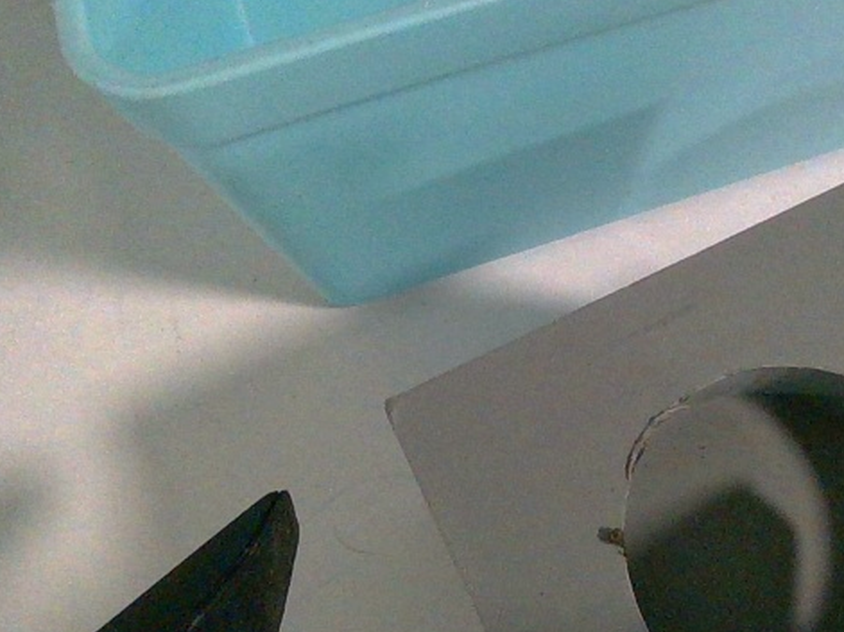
How far must I push the gripper forward so the fingertips line up with the box at (x=425, y=95)? Roughly is fine.
2 inches

In the image from the wrist camera, what shift lines the gripper up on the box at (x=425, y=95)? Roughly is fine.
left by 1 inch / up by 2 inches

